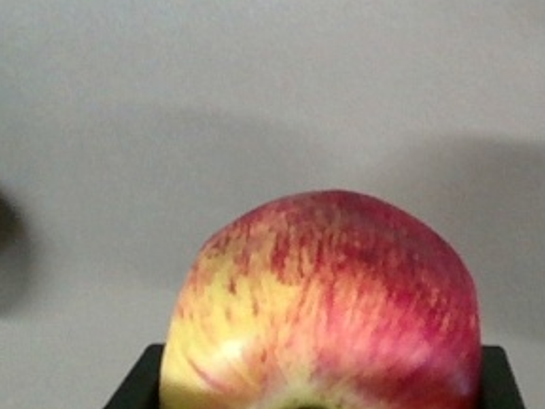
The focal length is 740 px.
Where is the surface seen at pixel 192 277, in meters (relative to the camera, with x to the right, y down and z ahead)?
(-0.015, 0.014, 0.148)

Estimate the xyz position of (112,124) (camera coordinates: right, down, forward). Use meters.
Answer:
(-0.058, -0.030, 0.275)

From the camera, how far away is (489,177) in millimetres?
240

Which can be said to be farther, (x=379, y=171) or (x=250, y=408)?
(x=379, y=171)

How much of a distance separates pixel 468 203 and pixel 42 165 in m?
0.16

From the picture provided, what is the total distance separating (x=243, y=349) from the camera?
13.1 centimetres

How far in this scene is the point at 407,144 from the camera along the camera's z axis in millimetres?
244

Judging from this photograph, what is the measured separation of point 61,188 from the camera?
11.49 inches

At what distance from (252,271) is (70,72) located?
16.4 cm

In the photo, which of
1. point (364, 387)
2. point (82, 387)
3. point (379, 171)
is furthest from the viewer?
point (82, 387)

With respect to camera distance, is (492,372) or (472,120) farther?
(472,120)

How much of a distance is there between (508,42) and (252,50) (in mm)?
85

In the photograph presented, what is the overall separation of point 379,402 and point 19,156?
20.6cm

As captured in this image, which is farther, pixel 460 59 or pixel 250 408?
pixel 460 59

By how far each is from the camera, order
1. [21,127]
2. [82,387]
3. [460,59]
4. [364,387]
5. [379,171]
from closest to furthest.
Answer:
[364,387] < [460,59] < [379,171] < [21,127] < [82,387]

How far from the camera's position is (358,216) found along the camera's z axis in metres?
0.15

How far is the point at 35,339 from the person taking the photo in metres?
0.32

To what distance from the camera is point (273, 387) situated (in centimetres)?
13.1

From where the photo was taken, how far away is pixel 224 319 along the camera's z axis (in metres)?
0.13

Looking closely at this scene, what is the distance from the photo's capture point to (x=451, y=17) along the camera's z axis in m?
0.23

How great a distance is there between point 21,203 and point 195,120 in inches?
3.27

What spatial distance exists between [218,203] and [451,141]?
0.09 metres

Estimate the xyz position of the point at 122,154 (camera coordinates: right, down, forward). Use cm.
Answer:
(-5.5, -1.9, 27.9)
